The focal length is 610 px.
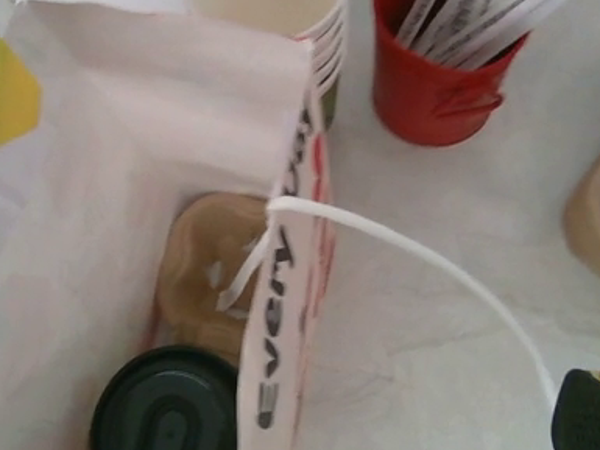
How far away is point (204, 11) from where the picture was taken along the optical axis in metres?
0.318

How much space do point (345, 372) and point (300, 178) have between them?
24.4 centimetres

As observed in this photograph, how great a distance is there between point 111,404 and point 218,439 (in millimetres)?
58

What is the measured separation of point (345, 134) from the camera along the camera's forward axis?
0.477m

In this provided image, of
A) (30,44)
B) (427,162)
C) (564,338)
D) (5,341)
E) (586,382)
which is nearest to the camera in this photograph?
(586,382)

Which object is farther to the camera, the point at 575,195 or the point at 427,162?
the point at 427,162

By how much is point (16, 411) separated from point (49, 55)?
16.1 cm

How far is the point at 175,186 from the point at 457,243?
0.202 meters

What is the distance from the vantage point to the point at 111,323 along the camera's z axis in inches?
13.80

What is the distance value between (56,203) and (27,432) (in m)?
0.109

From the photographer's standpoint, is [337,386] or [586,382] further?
[337,386]

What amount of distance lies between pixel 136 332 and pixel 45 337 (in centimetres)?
10.0

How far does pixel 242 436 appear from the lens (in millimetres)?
175

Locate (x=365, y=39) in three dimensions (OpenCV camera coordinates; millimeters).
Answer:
(53, -152, 499)

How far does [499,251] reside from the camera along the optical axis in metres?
0.442

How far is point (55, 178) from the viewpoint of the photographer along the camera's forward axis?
268 mm

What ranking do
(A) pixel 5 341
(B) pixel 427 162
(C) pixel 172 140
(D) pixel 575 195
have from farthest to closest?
1. (B) pixel 427 162
2. (D) pixel 575 195
3. (C) pixel 172 140
4. (A) pixel 5 341

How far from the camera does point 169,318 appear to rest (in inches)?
16.02

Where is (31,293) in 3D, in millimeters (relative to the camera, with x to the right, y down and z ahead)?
(-122, 31, 270)

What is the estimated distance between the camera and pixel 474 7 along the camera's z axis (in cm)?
38.6

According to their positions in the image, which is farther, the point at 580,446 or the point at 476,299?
the point at 476,299

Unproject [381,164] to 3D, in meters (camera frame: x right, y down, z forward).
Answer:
(0.060, -0.047, 0.467)

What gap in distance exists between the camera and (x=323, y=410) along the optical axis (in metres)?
0.423
